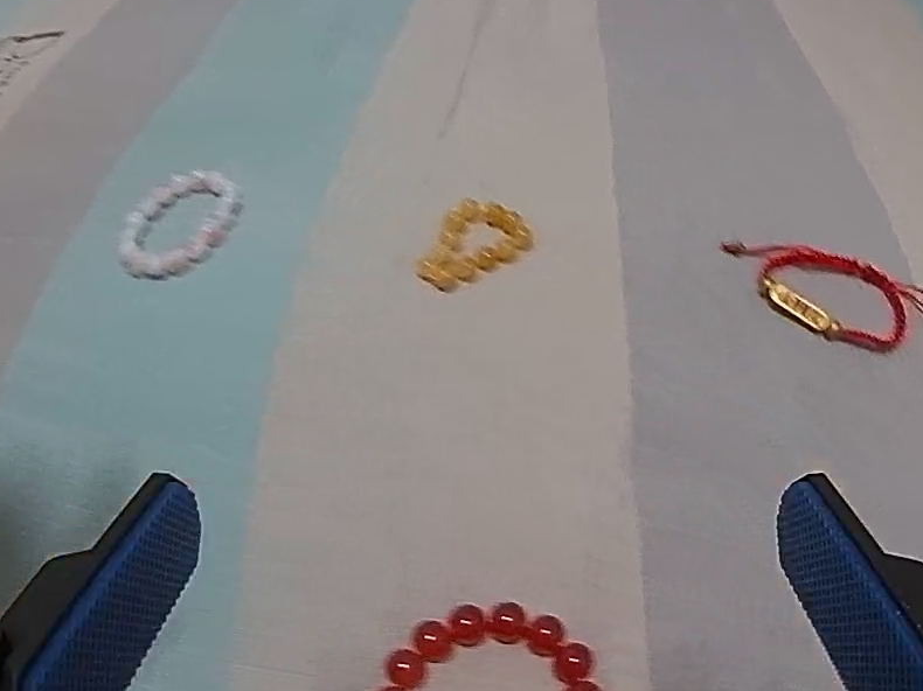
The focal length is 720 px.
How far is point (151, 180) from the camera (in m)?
0.382
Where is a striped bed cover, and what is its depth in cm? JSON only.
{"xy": [382, 7], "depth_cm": 50.9}
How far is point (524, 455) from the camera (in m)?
0.266
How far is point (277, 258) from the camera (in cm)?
33.6
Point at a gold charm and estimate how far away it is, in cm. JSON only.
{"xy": [448, 265], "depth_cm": 32.5}
